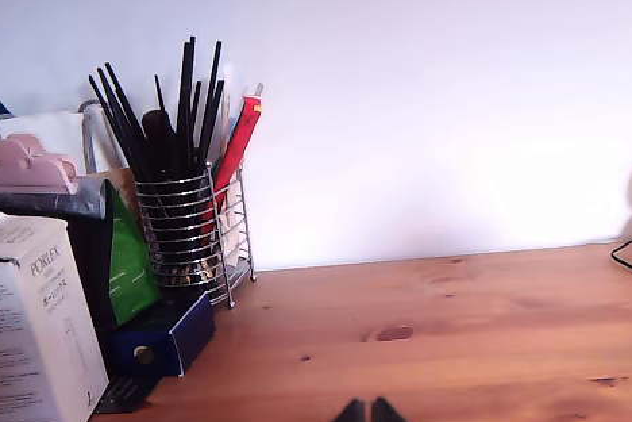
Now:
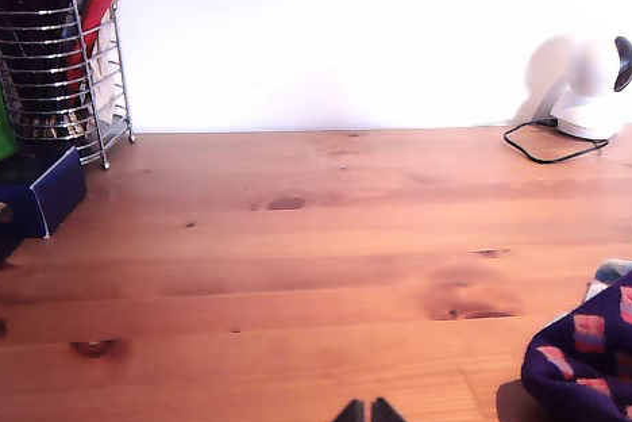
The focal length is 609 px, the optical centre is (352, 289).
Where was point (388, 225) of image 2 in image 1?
[496, 353]
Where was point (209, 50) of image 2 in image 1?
[321, 196]
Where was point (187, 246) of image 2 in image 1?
[303, 381]
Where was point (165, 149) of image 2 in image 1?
[282, 285]
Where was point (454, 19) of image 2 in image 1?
[549, 149]
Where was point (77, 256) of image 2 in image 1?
[207, 393]
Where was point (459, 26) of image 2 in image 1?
[555, 154]
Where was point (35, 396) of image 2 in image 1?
out of view
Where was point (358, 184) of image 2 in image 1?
[464, 311]
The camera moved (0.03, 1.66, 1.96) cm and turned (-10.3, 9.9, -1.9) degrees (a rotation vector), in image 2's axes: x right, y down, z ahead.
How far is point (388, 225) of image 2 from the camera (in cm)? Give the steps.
Match in image 1: (496, 353)
Lens distortion: small
With the camera's turn undone = (496, 353) rotated by (10.3, -9.9, 1.9) degrees = (387, 246)
Disparity in y = 246 - 225 = 21 px
Pixels from centre = 246 - 289 = -43 px
Depth = (focal length * move down - pixels from centre * move ahead) / disparity = (609 * 1.66 - (-43) * 1.96) / 21 = (1010.94 - (-84.28)) / 21 = 1095.22 / 21 = 52.2 cm
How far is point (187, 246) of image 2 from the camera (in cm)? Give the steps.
Match in image 1: (303, 381)
Lens distortion: small
With the camera's turn undone = (303, 381) rotated by (10.3, -9.9, 1.9) degrees = (194, 268)
Disparity in y = 268 - 246 = 22 px
Pixels from centre = 268 - 289 = -21 px
Depth = (focal length * move down - pixels from centre * move ahead) / disparity = (609 * 1.66 - (-21) * 1.96) / 22 = (1010.94 - (-41.16)) / 22 = 1052.1 / 22 = 47.8 cm
